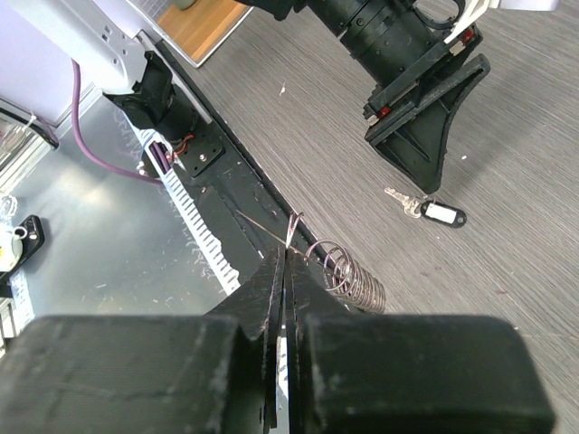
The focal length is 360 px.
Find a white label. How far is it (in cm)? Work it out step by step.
Location: (435, 212)
Edge pixels: (427, 208), (455, 218)
Size in pixels = √((455 − 427)² + (218 − 208)²) = 30 px
Actual size ≈ 3.1 cm
Depth = focal length × actual size ÷ size in pixels = 360 × 3.1 ÷ 30 = 37.2 cm
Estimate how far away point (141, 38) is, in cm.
72.6
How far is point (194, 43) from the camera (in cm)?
63.6
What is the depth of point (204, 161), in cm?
54.5
